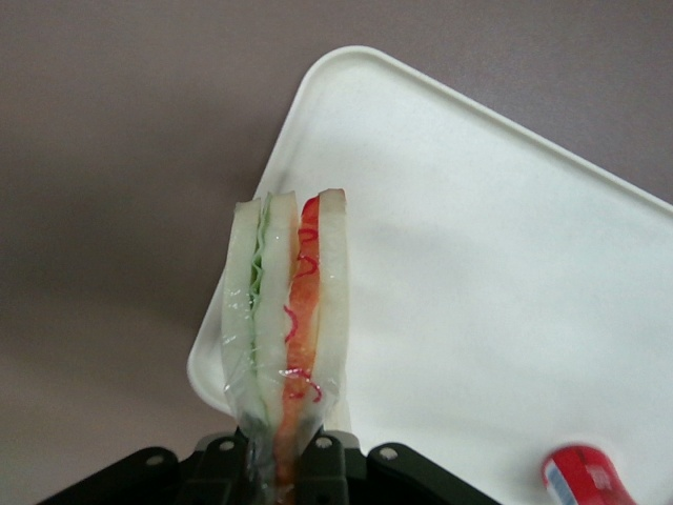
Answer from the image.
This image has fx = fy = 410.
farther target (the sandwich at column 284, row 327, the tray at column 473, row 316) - the tray
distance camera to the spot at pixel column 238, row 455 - 0.115m
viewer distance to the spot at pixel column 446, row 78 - 0.234m
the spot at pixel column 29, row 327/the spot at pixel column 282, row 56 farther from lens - the spot at pixel column 29, row 327
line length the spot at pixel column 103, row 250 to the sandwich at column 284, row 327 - 0.214m
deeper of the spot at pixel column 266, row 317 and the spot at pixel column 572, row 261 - the spot at pixel column 572, row 261
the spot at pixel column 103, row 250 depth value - 0.288m
